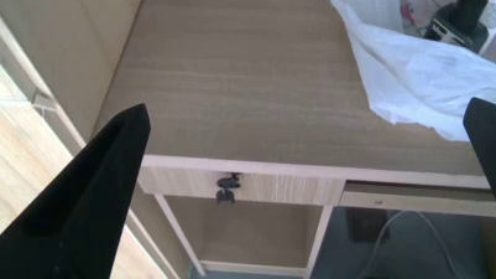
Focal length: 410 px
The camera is 409 millimetres above the table.
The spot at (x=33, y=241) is 331 millimetres above the table.
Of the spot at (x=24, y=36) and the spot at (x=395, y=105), the spot at (x=395, y=105) is lower.
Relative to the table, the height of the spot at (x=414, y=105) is 50 millimetres.
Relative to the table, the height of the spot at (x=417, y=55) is 92 millimetres.
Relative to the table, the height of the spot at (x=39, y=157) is 0 millimetres.
